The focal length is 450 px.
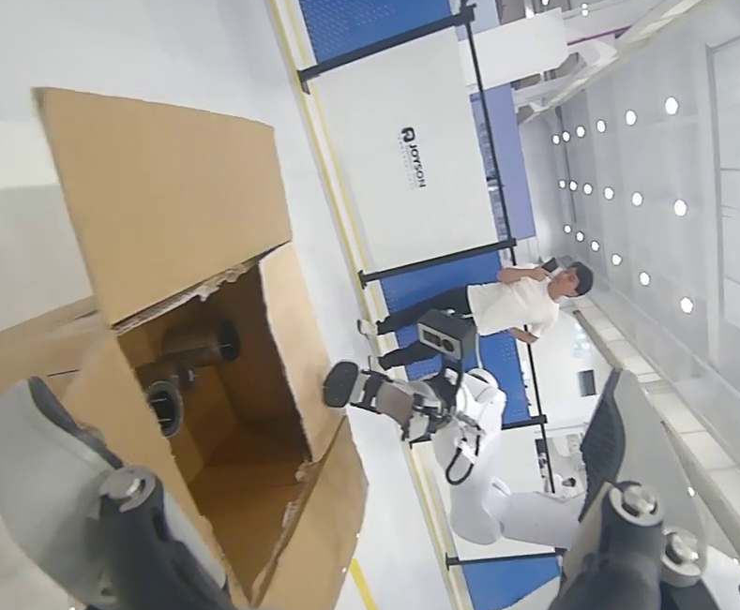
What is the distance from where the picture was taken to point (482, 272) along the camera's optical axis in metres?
3.19

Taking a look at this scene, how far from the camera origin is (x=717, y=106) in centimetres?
566.3

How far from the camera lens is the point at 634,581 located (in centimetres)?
6.0

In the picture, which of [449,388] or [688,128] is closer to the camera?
[449,388]

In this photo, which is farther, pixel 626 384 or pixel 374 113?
pixel 374 113

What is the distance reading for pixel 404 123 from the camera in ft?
9.91

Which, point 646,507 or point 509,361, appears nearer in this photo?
point 646,507

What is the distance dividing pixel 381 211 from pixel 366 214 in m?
0.11

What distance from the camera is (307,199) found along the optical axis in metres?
2.84

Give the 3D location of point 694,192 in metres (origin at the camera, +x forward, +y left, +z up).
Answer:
(6.153, -4.566, 1.607)

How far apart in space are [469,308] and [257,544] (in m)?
3.04

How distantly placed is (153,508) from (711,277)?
7.81 meters

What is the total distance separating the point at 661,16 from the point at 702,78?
37.37 inches

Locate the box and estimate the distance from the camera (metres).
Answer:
[167,193], 0.307 metres

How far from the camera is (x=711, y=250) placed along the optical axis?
6031 millimetres

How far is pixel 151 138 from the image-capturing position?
294 millimetres

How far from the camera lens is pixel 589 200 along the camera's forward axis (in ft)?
26.92

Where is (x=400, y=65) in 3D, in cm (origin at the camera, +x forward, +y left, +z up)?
(293.1, -19.5, 148.9)
